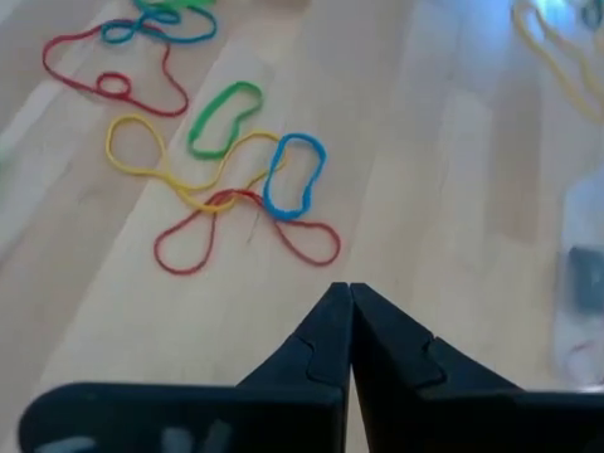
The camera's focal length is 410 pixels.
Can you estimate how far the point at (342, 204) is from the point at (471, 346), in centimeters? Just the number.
12.7
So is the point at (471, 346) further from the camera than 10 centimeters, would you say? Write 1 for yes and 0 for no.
1
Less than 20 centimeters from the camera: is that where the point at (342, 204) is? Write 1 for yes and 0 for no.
0
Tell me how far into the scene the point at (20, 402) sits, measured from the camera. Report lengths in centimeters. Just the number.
19.6
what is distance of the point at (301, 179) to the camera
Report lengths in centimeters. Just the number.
28.6
